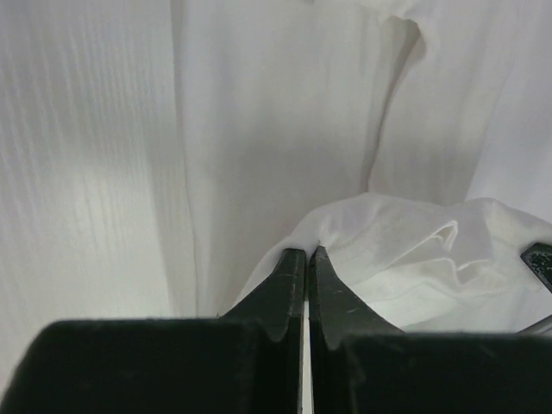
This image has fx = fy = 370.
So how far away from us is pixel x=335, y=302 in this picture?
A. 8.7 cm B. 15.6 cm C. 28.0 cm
A. 8.7 cm

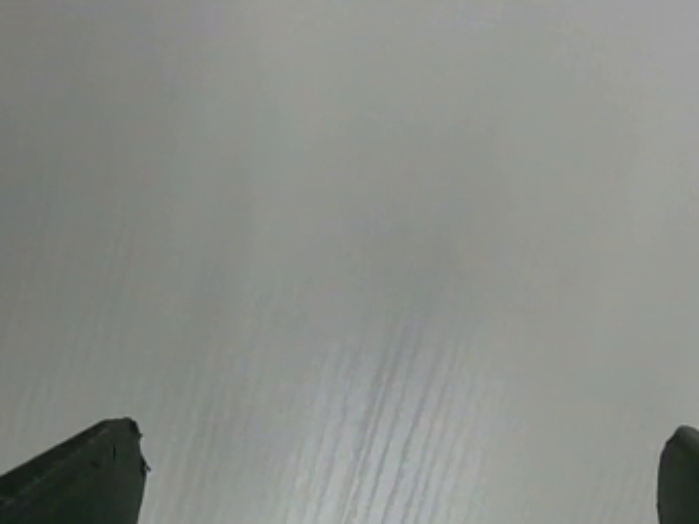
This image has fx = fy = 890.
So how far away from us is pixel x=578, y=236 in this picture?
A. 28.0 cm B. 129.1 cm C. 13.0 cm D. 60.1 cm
A. 28.0 cm

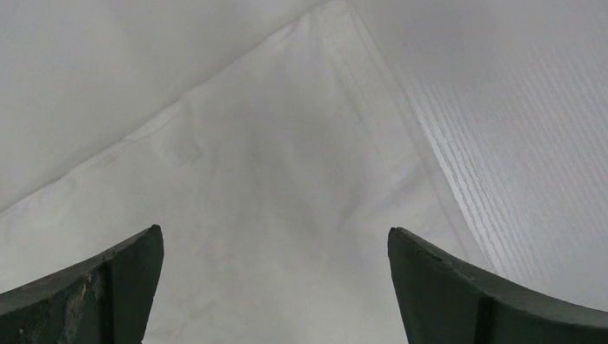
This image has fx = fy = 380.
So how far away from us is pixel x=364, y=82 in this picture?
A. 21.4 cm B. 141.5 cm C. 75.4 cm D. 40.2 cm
A. 21.4 cm

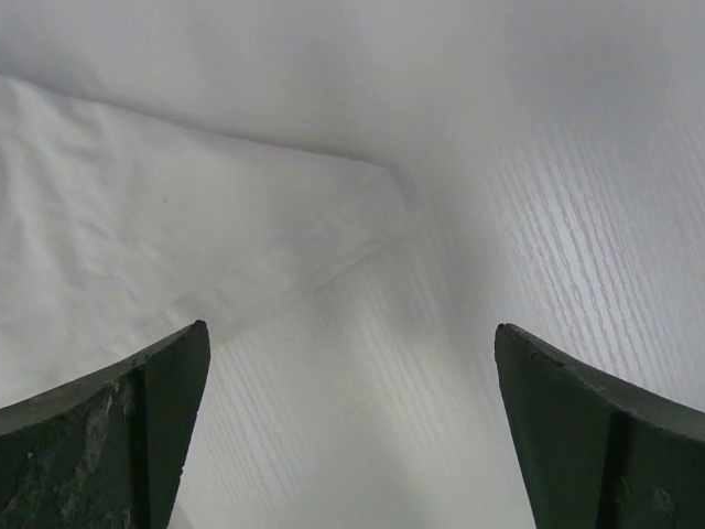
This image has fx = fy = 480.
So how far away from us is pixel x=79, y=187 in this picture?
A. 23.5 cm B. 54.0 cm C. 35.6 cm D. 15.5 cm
A. 23.5 cm

